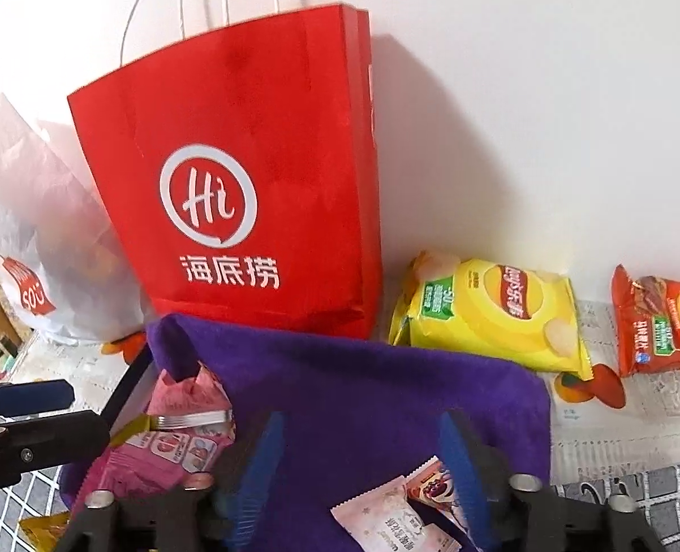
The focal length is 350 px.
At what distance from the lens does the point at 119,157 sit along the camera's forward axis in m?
0.223

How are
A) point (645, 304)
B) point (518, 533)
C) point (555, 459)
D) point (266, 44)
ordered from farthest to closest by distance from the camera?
point (645, 304), point (555, 459), point (266, 44), point (518, 533)

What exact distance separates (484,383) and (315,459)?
0.139 m

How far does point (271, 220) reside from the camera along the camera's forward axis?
23.6 centimetres

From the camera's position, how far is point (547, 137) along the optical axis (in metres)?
0.253

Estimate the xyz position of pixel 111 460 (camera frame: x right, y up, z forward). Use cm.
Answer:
(-14.5, -10.7, 16.0)

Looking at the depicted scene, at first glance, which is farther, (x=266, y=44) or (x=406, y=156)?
(x=406, y=156)

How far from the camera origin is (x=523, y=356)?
255 mm

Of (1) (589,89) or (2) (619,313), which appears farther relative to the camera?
(2) (619,313)

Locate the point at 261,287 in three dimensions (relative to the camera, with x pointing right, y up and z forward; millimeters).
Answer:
(-63, -9, 276)

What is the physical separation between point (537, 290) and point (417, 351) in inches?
5.41

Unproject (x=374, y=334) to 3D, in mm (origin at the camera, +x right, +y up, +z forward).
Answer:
(31, -52, 309)

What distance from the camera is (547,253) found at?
12.67 inches

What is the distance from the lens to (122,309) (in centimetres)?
33.2

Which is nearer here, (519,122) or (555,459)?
(555,459)

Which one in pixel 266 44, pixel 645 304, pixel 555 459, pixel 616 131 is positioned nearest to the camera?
pixel 266 44

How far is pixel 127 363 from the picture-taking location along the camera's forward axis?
323mm

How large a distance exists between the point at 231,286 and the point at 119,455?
0.532ft

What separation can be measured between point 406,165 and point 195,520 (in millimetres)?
305

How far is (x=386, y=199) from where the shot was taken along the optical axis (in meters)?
0.329

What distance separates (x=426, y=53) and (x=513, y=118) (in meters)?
0.091

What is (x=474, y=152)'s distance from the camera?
0.925 feet

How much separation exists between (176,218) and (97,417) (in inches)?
7.18
